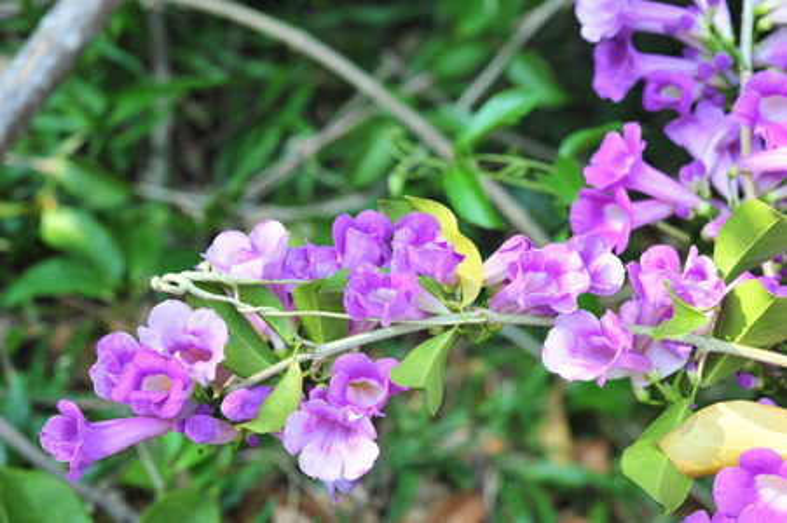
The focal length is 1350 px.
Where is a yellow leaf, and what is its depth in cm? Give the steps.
Pixel: (459, 244)
Endpoints: (431, 201), (479, 292)
Span in pixels = sqrt((479 - 431)**2 + (292 - 201)**2) = 103 px
True span ~ 5.1 cm
Depth = focal length * true span / span in pixels = 1350 * 5.1 / 103 = 66.8 cm
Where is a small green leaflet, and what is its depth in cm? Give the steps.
Pixel: (656, 461)
Endpoints: (663, 511), (665, 410)
Span in pixels = sqrt((665 - 663)**2 + (511 - 410)**2) = 101 px
True span ~ 4.9 cm
Depth = focal length * true span / span in pixels = 1350 * 4.9 / 101 = 65.5 cm
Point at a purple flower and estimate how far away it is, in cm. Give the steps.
Pixel: (95, 436)
Endpoints: (41, 441), (171, 427)
Span in pixels = sqrt((171 - 41)**2 + (441 - 427)**2) = 131 px
True span ~ 6.3 cm
Depth = focal length * true span / span in pixels = 1350 * 6.3 / 131 = 64.9 cm
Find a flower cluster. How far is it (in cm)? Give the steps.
Pixel: (147, 387)
Endpoints: (56, 459), (225, 325)
Span in pixels = sqrt((225 - 56)**2 + (459 - 325)**2) = 216 px
True span ~ 10.3 cm
Depth = focal length * true span / span in pixels = 1350 * 10.3 / 216 = 64.4 cm
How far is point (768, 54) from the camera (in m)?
0.81
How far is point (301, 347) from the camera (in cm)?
69.2
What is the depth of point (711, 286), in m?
0.66
